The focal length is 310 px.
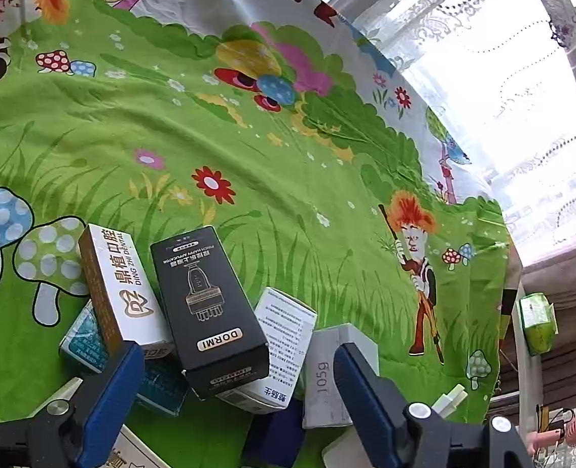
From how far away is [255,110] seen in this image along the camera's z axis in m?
0.347

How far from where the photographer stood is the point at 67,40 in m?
0.203

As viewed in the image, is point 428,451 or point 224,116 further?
point 224,116

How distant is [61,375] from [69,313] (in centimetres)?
3.6

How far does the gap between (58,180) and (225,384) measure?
163 millimetres

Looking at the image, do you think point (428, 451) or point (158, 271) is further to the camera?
point (158, 271)

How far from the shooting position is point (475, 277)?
0.465m

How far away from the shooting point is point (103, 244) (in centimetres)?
14.5

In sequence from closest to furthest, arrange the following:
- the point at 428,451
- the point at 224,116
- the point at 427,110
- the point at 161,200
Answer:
the point at 428,451 → the point at 161,200 → the point at 224,116 → the point at 427,110

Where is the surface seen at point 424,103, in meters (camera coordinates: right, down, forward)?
(0.274, -0.256, 0.536)

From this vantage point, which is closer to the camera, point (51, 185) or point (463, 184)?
point (51, 185)

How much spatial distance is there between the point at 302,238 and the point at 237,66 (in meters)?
0.232

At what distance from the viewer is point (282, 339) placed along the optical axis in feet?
0.574

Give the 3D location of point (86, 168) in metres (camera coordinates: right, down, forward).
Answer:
(-0.135, -0.049, 0.179)

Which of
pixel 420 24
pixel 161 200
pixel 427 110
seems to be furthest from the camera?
pixel 427 110

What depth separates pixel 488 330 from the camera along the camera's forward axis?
1.421 feet

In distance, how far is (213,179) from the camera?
254mm

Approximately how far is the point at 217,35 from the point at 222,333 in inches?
14.23

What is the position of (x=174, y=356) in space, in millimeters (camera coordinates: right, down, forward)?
(-57, 62, 142)

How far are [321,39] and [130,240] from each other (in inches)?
16.22

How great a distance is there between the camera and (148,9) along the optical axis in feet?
0.883

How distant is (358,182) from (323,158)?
62mm

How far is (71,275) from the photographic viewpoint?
0.479ft
